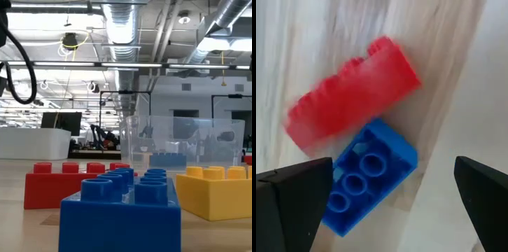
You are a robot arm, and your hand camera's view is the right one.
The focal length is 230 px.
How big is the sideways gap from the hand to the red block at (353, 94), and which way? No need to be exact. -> 2 centimetres to the left
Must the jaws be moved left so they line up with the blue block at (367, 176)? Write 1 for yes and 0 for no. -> 1
